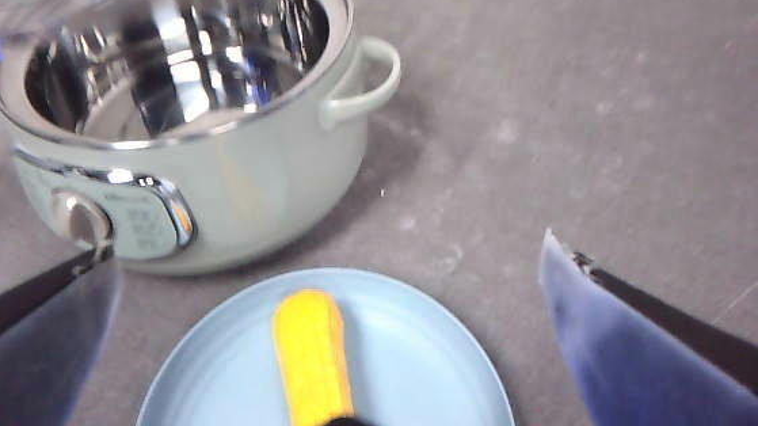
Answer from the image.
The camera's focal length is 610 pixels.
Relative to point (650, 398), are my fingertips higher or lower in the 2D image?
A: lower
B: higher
B
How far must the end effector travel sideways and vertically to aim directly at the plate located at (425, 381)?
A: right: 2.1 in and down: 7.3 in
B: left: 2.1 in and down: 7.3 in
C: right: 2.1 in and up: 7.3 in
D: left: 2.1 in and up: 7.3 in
A
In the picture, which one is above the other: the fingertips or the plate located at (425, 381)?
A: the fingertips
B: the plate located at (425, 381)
A
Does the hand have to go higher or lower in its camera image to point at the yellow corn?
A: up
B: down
B
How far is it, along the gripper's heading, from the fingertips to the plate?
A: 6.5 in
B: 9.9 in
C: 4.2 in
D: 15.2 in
A
